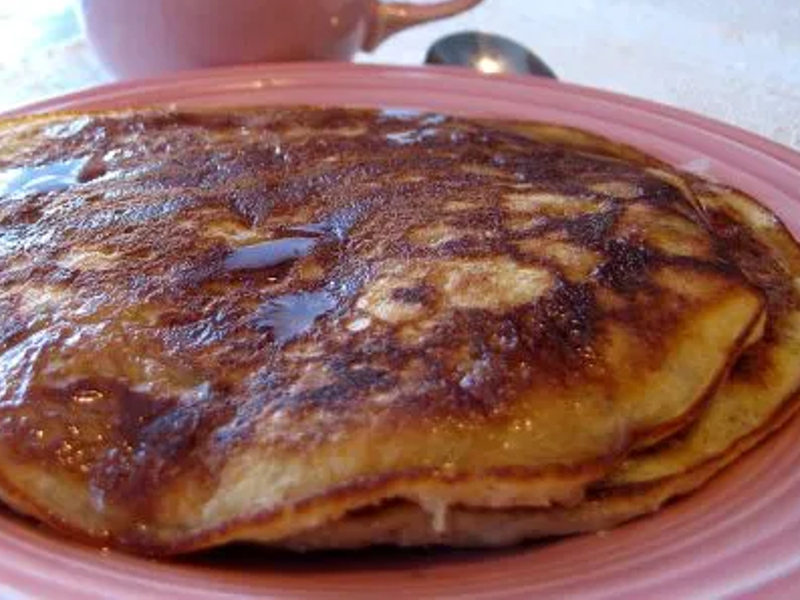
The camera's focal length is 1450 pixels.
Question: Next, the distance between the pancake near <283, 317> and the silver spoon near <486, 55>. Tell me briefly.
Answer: The distance is about 249 millimeters.

